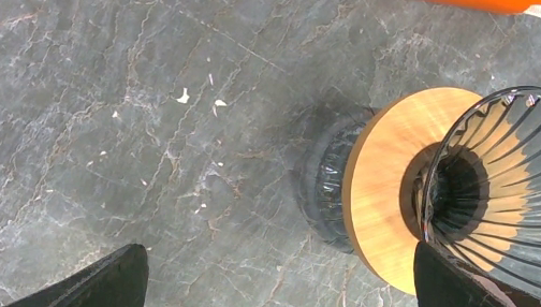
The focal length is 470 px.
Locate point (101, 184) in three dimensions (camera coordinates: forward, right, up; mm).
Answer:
(308, -111, -21)

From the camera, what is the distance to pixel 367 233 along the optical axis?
246 mm

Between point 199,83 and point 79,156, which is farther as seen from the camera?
point 199,83

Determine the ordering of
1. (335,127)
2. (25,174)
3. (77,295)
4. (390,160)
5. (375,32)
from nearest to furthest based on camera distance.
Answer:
(77,295) → (390,160) → (25,174) → (335,127) → (375,32)

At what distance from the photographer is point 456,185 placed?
274 mm

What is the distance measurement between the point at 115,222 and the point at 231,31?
0.153 m

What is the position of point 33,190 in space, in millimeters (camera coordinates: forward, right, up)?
(297, -150, -24)

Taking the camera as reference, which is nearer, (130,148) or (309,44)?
(130,148)

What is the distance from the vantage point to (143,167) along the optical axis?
0.316m

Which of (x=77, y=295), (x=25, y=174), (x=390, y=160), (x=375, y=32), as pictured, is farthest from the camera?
(x=375, y=32)

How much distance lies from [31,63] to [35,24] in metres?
0.024

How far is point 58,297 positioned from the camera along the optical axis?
0.097 metres

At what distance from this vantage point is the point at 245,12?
33.4cm

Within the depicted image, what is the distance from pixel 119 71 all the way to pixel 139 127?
38mm

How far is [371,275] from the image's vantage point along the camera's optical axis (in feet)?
1.206

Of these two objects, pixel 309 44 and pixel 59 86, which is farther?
pixel 309 44

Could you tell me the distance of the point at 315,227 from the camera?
345 mm

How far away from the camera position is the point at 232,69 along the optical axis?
0.332 m

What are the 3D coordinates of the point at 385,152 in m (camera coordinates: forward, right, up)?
(0.248, 0.062, 0.000)

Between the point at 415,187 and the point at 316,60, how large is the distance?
143 millimetres

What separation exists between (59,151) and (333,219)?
185 millimetres

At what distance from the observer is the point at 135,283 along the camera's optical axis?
13.4 centimetres

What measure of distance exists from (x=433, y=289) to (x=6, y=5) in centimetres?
29.2
